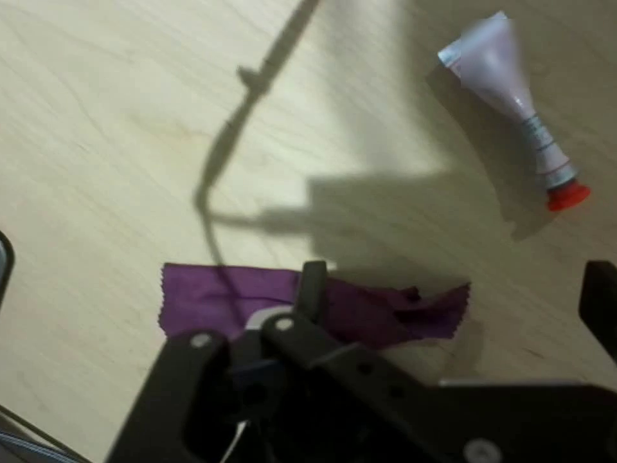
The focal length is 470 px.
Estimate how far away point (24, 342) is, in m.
0.332
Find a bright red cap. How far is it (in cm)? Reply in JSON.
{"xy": [567, 195], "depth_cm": 19.1}
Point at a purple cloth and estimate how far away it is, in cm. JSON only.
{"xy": [367, 316], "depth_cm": 23.3}
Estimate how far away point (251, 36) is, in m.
0.213
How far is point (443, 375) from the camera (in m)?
0.255
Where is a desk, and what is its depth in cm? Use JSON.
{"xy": [115, 161], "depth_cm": 25.7}
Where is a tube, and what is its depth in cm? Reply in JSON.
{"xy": [516, 102], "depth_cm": 18.4}
